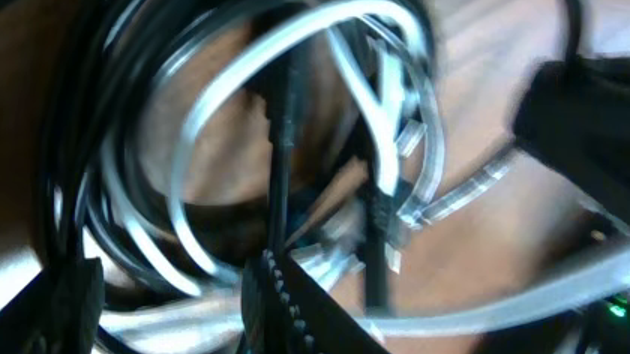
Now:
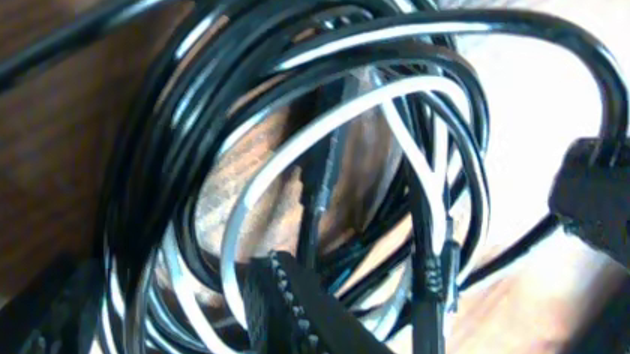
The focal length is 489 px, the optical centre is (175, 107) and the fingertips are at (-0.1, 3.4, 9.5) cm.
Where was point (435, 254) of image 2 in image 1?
[387, 195]
